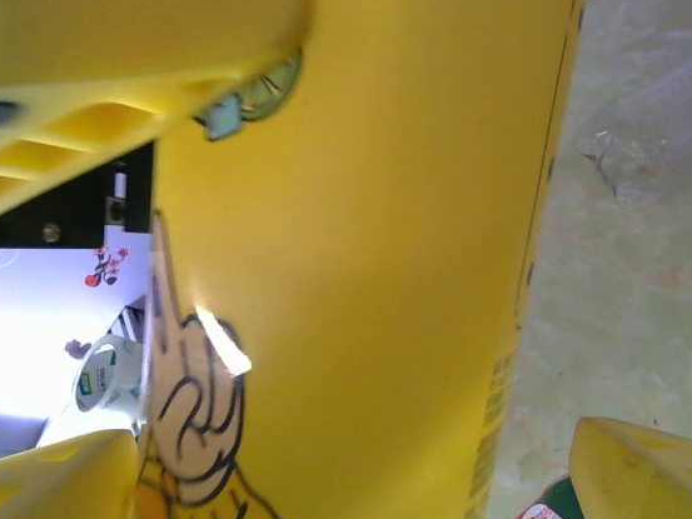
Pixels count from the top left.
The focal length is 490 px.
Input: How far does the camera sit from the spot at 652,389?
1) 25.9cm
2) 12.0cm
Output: 1) 25.9cm
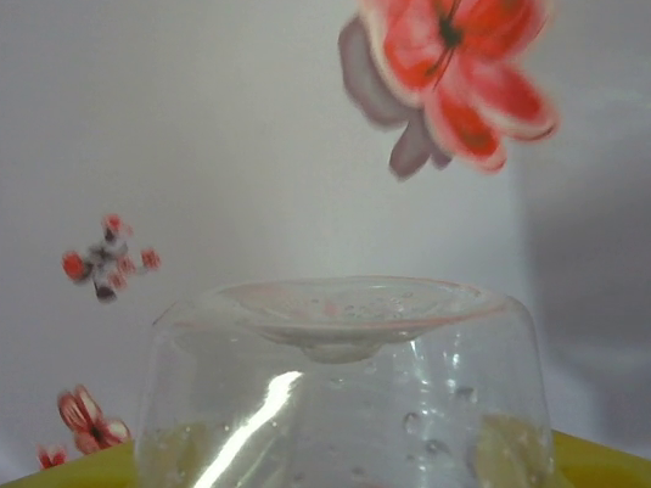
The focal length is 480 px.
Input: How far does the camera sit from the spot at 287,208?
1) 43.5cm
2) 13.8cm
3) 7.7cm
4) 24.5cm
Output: 4) 24.5cm
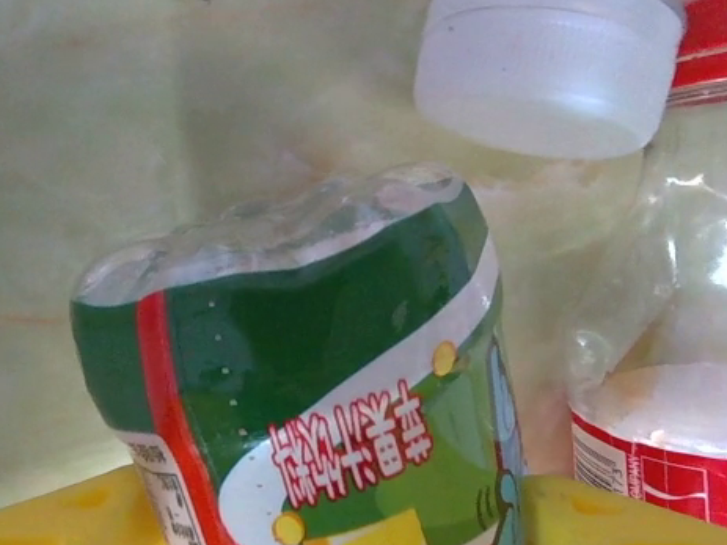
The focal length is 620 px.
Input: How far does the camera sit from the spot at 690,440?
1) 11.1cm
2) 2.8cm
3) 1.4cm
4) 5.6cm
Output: 1) 11.1cm
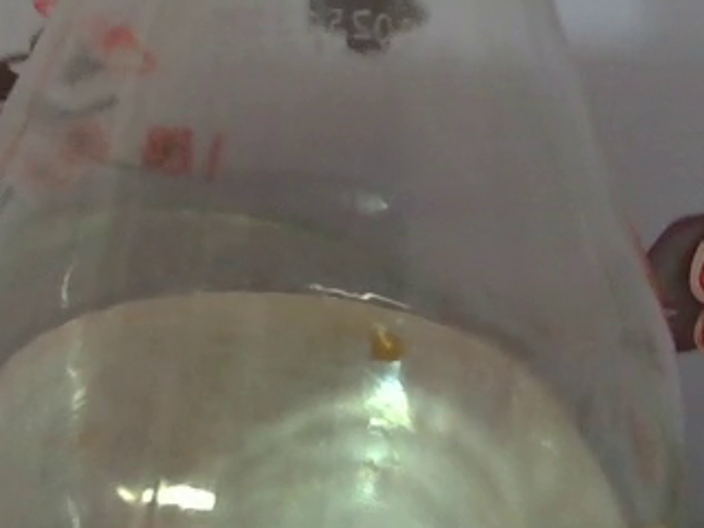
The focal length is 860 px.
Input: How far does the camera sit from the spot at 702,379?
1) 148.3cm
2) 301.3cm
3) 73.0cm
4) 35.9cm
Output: 4) 35.9cm
